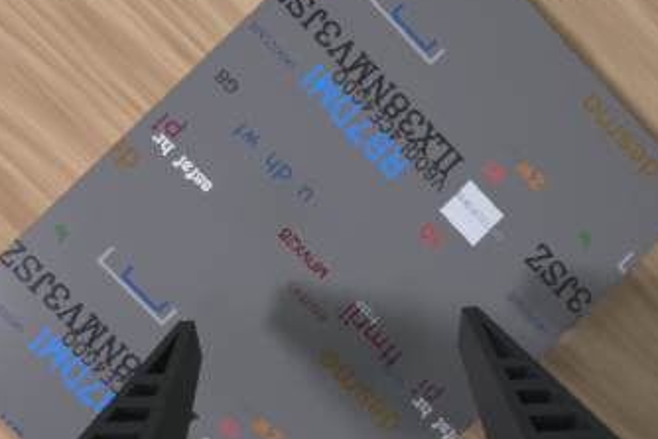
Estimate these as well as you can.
To line the gripper up with the book located at x=324, y=247, it should move 0.0 centimeters to the left and 0.5 centimeters up.
Reaching the spot at x=4, y=75 means the fingers travel 9.8 centimeters to the left, 4.9 centimeters up and 6.1 centimeters forward.
Looking through the camera, the book located at x=324, y=247 is about 15.4 centimeters away.
